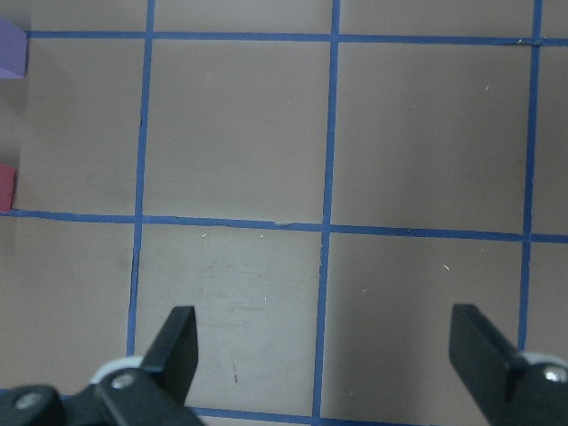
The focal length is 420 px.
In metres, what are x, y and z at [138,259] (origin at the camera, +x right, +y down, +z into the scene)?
(-0.186, 0.059, 0.547)

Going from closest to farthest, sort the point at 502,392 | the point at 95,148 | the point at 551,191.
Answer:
the point at 502,392, the point at 551,191, the point at 95,148

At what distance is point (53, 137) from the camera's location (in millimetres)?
560

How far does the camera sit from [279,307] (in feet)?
1.732

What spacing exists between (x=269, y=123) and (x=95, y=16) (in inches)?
10.72

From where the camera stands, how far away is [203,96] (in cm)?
54.3

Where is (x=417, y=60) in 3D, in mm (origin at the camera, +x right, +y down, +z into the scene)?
(165, -189, 519)

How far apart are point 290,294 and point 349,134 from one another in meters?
0.212

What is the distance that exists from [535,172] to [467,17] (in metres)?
0.207

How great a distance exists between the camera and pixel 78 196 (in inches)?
21.86

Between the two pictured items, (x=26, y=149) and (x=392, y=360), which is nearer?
(x=392, y=360)

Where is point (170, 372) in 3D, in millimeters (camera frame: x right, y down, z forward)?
(-31, 43, 115)

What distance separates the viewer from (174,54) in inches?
21.55

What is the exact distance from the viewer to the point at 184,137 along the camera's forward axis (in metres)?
0.544

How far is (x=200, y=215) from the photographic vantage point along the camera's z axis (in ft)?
1.772

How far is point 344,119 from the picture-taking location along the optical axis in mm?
526

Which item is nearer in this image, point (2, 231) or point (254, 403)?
point (254, 403)

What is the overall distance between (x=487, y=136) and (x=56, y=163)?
549mm

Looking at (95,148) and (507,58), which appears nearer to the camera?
(507,58)

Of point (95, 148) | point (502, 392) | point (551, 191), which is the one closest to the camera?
point (502, 392)

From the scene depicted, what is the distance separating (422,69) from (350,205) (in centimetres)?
19.1

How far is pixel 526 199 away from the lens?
50.3 centimetres

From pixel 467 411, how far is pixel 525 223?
0.238m
